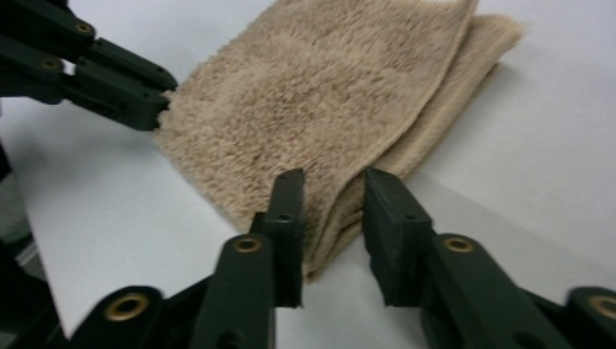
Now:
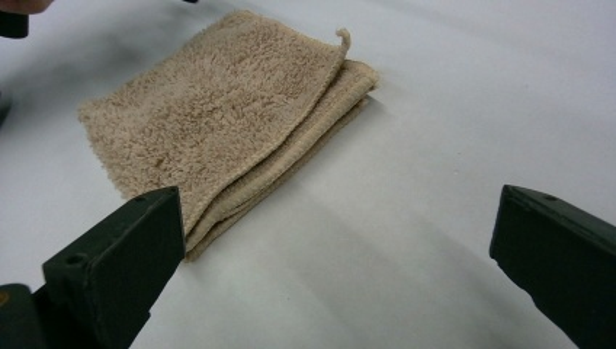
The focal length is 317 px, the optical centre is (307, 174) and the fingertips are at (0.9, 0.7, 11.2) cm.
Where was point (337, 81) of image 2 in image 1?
[468, 42]
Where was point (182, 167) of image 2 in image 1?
[284, 165]
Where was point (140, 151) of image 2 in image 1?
[228, 149]
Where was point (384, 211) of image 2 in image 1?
[565, 202]
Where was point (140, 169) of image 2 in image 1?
[233, 171]
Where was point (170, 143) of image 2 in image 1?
[264, 135]
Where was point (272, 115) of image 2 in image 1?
[387, 93]
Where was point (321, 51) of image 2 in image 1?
[430, 11]
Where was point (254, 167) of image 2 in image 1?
[382, 157]
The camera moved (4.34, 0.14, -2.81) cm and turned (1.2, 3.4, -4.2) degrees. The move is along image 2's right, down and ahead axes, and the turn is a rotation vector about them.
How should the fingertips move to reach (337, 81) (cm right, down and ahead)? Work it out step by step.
Same point in image 1: (468, 42)
Lens distortion: small
With the camera's turn undone = (468, 42) rotated by (-1.2, -3.4, 4.2) degrees = (452, 64)
Shift in x = 452 - 337 = 115 px
Pixels from centre = 452 - 307 = 145 px
Depth = (focal length * move right - pixels from centre * move ahead) / shift = (317 * 4.34 - 145 * (-2.81)) / 115 = (1375.78 - (-407.45)) / 115 = 1783.23 / 115 = 15.5 cm
Right of the camera = (x - centre x) * depth / focal length = (337 - 307) * 15.5 / 317 = 1.5 cm
Down from the camera = (y - centre y) * depth / focal length = (81 - 174) * 15.5 / 317 = -4.5 cm
Offset = (right, down, depth) - fingertips = (1.5, -4.5, 15.5) - (0.9, 0.7, 11.2) = (0.6, -5.2, 4.3) cm
Would closing now pinch that exact spot? no
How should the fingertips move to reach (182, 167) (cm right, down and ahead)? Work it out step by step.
Same point in image 1: (284, 165)
Lens distortion: small
With the camera's turn undone = (284, 165) rotated by (-1.2, -3.4, 4.2) degrees = (265, 169)
Shift in x = 265 - 182 = 83 px
Pixels from centre = 265 - 307 = -42 px
Depth = (focal length * move right - pixels from centre * move ahead) / shift = (317 * 4.34 - (-42) * (-2.81)) / 83 = (1375.78 - 118.02) / 83 = 1257.76 / 83 = 15.2 cm
Right of the camera = (x - centre x) * depth / focal length = (182 - 307) * 15.2 / 317 = -6.0 cm
Down from the camera = (y - centre y) * depth / focal length = (167 - 174) * 15.2 / 317 = -0.3 cm
Offset = (right, down, depth) - fingertips = (-6.0, -0.3, 15.2) - (0.9, 0.7, 11.2) = (-6.9, -1.0, 4.0) cm
Would closing now pinch that exact spot? no
